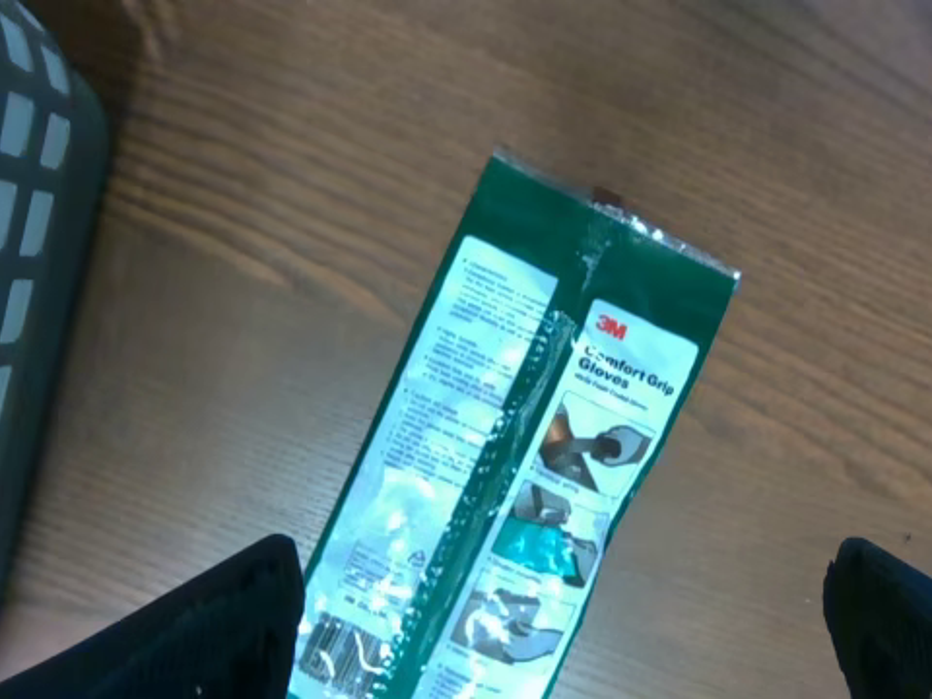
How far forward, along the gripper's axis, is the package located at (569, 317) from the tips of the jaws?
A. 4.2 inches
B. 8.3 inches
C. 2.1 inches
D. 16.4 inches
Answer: B. 8.3 inches
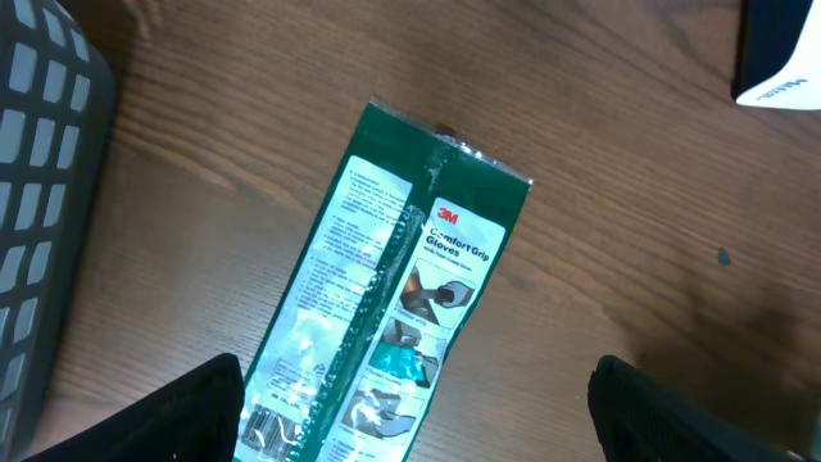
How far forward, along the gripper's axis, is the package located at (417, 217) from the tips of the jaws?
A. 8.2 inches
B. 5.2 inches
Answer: A. 8.2 inches
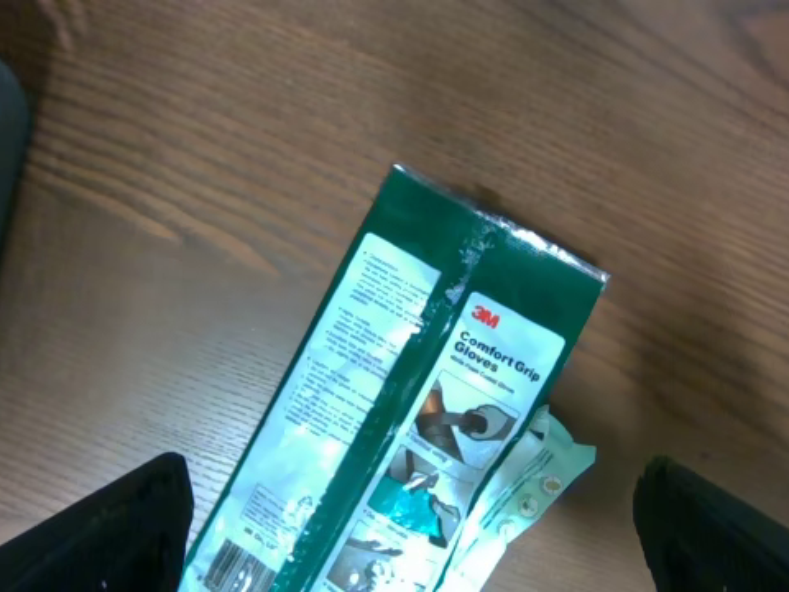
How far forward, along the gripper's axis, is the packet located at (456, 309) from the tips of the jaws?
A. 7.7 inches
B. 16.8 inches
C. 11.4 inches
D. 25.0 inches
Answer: A. 7.7 inches
